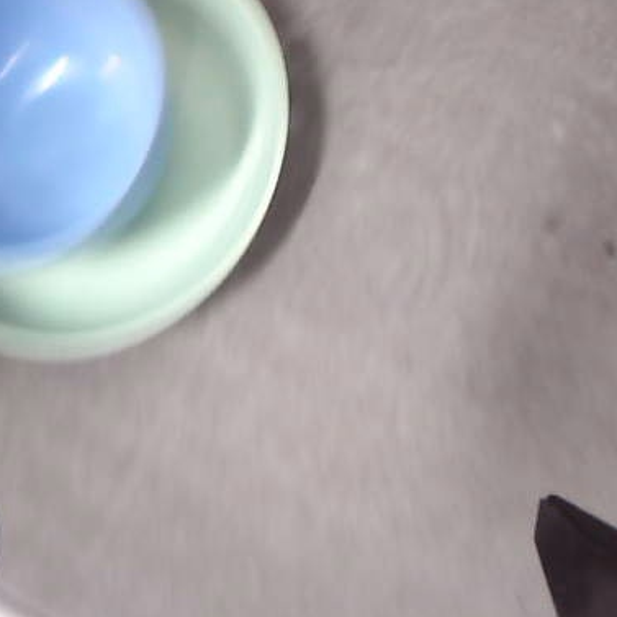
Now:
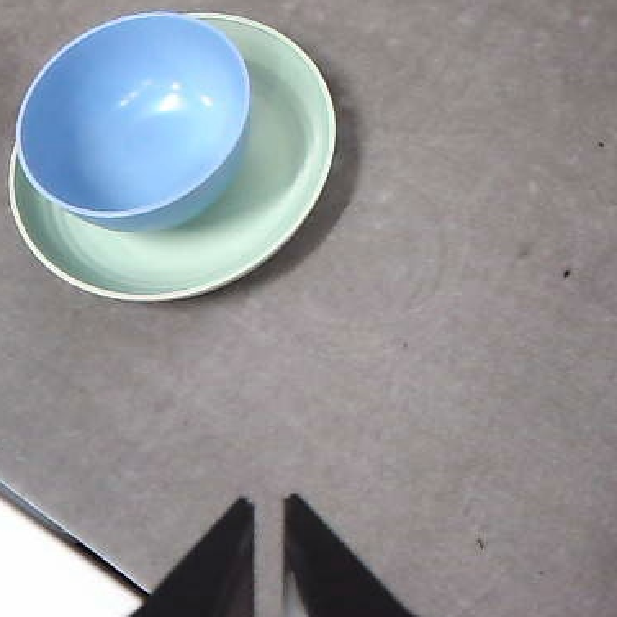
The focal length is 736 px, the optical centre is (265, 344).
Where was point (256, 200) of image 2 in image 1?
[199, 186]
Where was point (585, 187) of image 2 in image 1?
out of view
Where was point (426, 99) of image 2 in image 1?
[405, 12]
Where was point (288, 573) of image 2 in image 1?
on the gripper
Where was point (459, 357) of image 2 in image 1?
[477, 375]
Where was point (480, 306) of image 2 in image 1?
[499, 304]
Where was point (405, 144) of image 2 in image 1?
[383, 83]
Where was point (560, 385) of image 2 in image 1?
[609, 402]
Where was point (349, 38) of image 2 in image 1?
out of view
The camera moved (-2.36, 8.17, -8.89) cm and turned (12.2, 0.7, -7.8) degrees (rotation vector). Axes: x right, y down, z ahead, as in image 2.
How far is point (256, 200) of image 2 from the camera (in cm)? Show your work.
Same point in image 1: (199, 186)
Lens distortion: small
Without the rotation = (199, 186) rotated by (-12.2, -0.7, 7.8) degrees = (203, 337)
Parallax in y = 337 - 200 = 137 px
Pixels from centre = 337 - 344 = -7 px
Depth = (focal length × move down - pixels from centre × move ahead) / parallax = (736 × 8.17 - (-7) × (-8.89)) / 137 = (6013.12 - 62.23) / 137 = 5950.89 / 137 = 43.4 cm
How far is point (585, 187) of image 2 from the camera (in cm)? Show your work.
Same point in image 1: out of view, so can't triangulate
Estimated depth ≈ 40.6 cm
